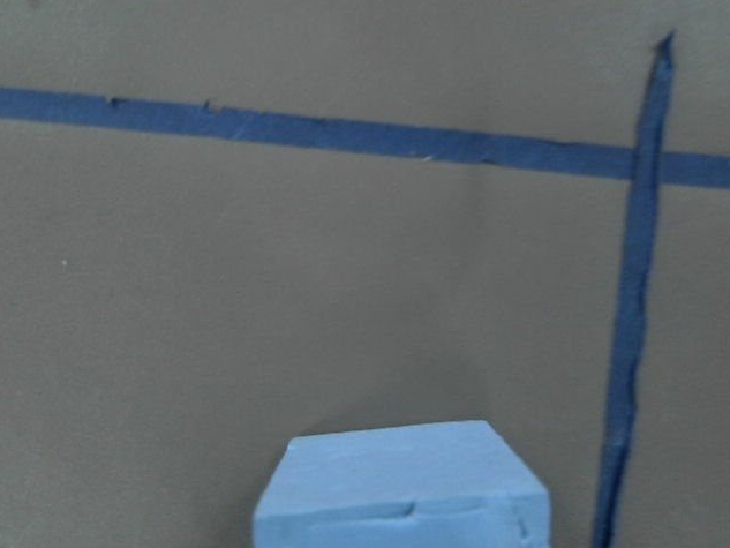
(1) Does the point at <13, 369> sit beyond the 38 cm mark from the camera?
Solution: no
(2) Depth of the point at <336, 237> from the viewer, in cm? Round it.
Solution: 17 cm
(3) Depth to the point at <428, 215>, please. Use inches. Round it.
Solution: 7 in
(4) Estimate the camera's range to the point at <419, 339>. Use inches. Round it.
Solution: 7 in
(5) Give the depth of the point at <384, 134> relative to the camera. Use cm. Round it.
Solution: 17 cm
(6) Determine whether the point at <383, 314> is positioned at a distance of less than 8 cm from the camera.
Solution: no
